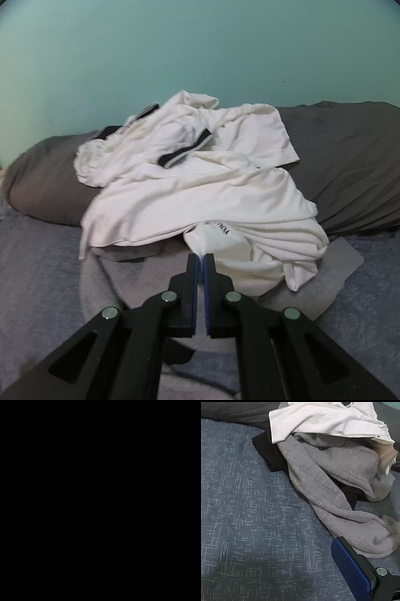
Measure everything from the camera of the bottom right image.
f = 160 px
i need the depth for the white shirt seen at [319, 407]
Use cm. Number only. 33.7
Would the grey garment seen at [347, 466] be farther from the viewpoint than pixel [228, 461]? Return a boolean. True
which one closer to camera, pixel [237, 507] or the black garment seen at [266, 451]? pixel [237, 507]
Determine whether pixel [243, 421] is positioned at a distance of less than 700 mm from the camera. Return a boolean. True
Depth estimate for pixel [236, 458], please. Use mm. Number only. 317
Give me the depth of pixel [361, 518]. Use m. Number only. 0.347
